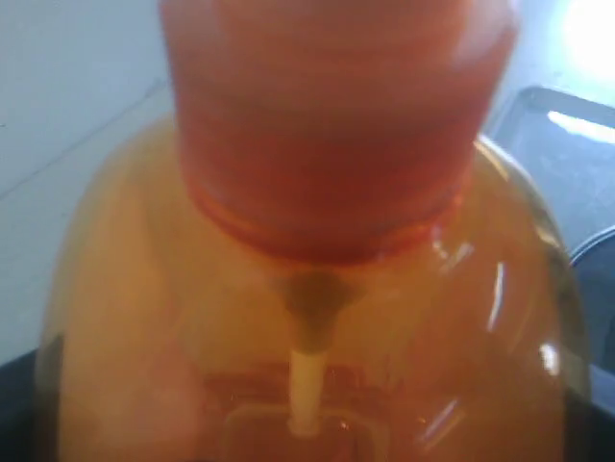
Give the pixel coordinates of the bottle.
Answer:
[307, 319]

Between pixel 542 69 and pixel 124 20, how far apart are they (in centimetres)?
35.8

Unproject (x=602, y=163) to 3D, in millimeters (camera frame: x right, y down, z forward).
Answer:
(216, -34, 347)

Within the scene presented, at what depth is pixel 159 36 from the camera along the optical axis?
16.15 inches

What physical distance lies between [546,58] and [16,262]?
464mm

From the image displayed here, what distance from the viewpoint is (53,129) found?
1.193 feet

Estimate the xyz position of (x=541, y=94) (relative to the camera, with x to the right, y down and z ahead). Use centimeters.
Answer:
(19.9, -9.7, 40.3)

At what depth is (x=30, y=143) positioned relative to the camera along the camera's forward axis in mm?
353

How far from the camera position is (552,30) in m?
0.47

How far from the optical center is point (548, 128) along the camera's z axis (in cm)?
37.4

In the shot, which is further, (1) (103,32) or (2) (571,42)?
(2) (571,42)

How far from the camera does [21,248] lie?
1.082ft

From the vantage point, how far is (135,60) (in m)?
0.40

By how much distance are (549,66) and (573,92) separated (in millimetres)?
40

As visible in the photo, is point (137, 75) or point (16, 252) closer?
point (16, 252)

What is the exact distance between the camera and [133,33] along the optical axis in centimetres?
38.8

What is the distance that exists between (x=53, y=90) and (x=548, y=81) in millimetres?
401
